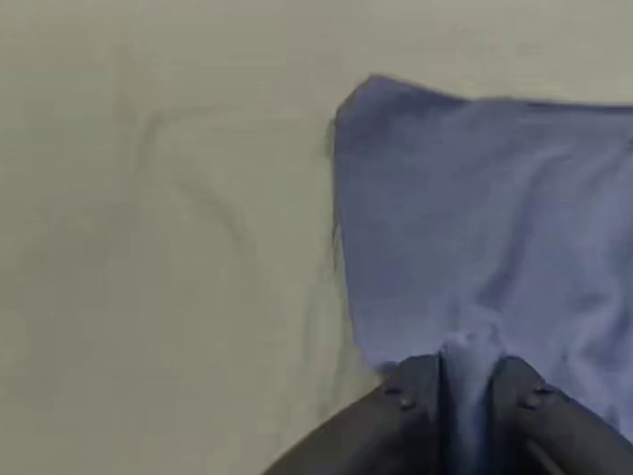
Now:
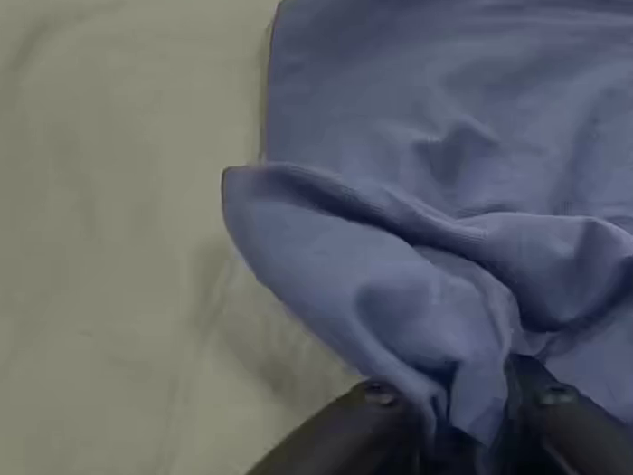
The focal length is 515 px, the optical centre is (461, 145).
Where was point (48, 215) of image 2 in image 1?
[209, 240]
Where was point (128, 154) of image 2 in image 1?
[258, 204]
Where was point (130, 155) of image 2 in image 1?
[260, 205]
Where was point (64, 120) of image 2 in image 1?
[201, 184]
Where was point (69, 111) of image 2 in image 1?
[202, 178]
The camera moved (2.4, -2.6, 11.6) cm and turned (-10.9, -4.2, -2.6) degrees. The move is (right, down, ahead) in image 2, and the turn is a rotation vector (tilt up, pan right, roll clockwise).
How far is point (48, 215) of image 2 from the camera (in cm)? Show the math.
Match in image 1: (209, 240)
Lens distortion: too large to triangulate
Estimated depth: about 13.0 cm
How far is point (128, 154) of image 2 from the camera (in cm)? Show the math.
Match in image 1: (258, 204)
Lens distortion: too large to triangulate
Estimated depth: about 15.2 cm
